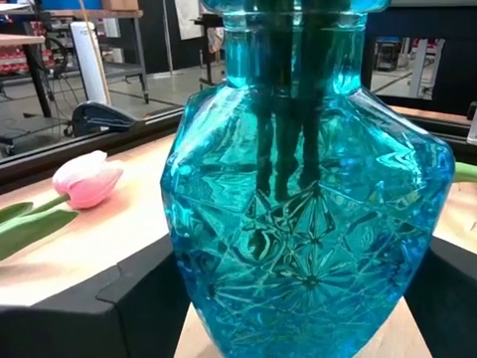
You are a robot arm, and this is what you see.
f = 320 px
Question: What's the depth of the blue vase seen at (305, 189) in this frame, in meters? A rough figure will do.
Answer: approx. 0.07 m

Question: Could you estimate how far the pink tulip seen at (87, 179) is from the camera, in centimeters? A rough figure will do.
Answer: approx. 21 cm

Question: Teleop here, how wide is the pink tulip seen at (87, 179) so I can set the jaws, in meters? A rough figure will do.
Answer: approx. 0.04 m

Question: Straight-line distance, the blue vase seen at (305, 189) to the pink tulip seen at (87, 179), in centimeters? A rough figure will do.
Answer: approx. 19 cm

